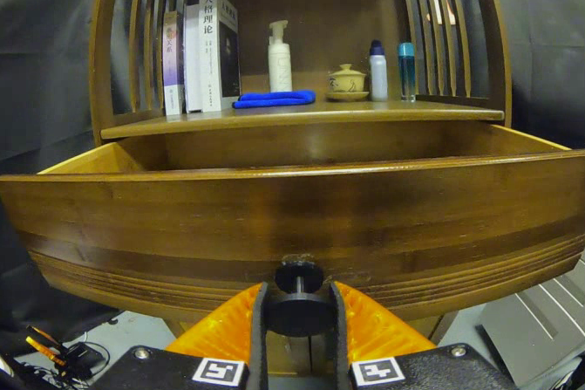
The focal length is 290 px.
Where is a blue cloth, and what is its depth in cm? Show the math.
Position in the image: (277, 99)
Edge pixels: (234, 101), (315, 96)
Size in the image = √((315 - 234)² + (101 - 96)²) = 81 px
Real size ≈ 14.6 cm
Distance from the camera = focal length × real size / size in the image = 290 × 14.6 / 81 = 52.3 cm
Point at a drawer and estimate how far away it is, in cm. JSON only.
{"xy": [440, 210], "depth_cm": 13.8}
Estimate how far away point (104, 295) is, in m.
0.162
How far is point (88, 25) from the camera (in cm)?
68.3
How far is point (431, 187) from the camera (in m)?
0.134
